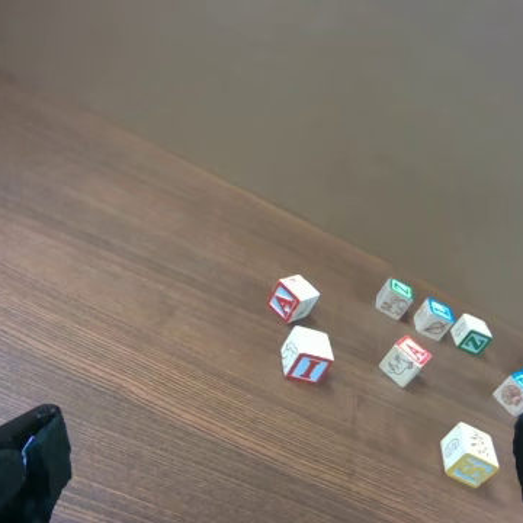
Input: In a horizontally flipped copy of this photo, which side of the cream cube at (468, 452) would the red-numbered cube at (294, 297) be on: left or right?
Output: right
Input: If we want the red-numbered cube at (294, 297) and the cream cube at (468, 452) less likely to touch, which way should the cream cube at (468, 452) be nudged sideways in the picture, left or right?
Output: right
